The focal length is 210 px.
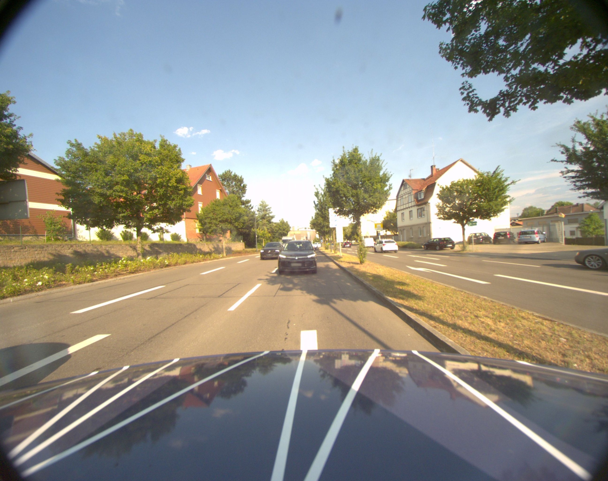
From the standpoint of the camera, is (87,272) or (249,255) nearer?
(87,272)

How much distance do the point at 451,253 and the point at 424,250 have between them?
20.6 feet

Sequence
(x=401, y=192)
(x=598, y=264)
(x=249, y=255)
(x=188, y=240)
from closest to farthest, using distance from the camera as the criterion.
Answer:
(x=598, y=264) < (x=249, y=255) < (x=188, y=240) < (x=401, y=192)

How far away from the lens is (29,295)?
714 centimetres

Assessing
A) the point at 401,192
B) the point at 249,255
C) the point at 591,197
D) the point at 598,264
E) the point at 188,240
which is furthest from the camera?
the point at 401,192

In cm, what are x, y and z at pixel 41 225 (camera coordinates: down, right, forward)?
(-143, -2140, 1735)

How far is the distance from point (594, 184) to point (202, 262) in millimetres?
25225

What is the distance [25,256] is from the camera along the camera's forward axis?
1415 cm

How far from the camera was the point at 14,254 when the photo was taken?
540 inches

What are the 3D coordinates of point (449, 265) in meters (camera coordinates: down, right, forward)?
(1.30, 8.40, 12.43)

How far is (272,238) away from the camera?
50.2m

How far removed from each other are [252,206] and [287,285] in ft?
122

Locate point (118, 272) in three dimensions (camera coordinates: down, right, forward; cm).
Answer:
(142, -909, 1037)

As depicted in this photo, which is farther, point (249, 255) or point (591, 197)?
point (249, 255)

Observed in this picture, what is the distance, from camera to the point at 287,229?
157 ft

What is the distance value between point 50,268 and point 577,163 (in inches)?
1058

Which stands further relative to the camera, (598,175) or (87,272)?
(598,175)

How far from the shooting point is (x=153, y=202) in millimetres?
13729

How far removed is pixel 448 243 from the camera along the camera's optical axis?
23.4m

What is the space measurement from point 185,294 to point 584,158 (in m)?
19.3

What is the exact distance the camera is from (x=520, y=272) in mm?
9402

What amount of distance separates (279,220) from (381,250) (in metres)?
30.5

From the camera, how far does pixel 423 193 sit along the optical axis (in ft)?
110
